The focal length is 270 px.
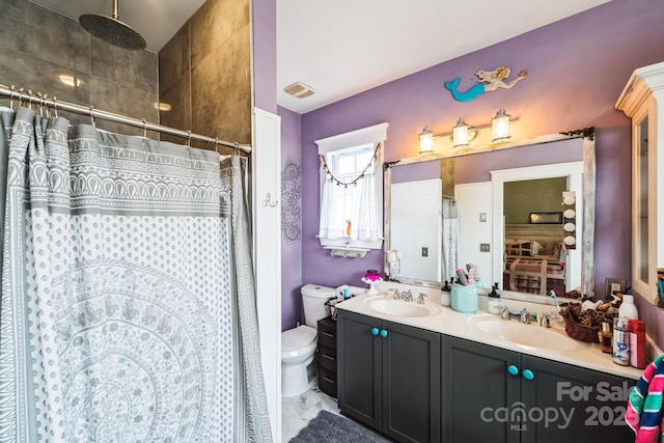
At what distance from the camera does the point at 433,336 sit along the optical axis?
1.56 meters

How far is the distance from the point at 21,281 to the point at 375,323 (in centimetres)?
164

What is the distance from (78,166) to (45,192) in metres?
0.12

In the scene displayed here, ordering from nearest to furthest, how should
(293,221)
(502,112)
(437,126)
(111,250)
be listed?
(111,250), (502,112), (437,126), (293,221)

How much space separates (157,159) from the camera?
958 millimetres

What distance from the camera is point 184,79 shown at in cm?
175

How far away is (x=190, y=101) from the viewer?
167 centimetres

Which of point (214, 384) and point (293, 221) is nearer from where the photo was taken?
point (214, 384)

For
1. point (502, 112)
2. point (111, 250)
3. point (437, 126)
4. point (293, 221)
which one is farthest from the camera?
point (293, 221)

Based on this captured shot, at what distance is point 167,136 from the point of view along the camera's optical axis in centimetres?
189

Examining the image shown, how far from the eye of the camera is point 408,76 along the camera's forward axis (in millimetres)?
2227

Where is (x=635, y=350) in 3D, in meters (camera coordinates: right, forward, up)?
(1.27, 1.13, -0.54)

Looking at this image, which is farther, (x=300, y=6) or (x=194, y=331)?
(x=300, y=6)

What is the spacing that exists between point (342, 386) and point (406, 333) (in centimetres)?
74

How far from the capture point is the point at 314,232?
290cm

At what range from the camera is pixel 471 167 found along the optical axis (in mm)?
1961

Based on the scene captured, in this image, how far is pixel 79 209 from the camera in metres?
0.81

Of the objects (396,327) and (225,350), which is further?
(396,327)

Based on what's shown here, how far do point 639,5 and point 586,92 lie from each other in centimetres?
44

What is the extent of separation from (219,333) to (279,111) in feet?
7.66

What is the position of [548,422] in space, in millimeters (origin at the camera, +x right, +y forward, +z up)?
(1005, 1254, -935)

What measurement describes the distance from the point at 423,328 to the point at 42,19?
9.29 ft

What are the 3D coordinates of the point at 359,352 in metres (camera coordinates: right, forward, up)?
(0.19, 1.89, -0.92)
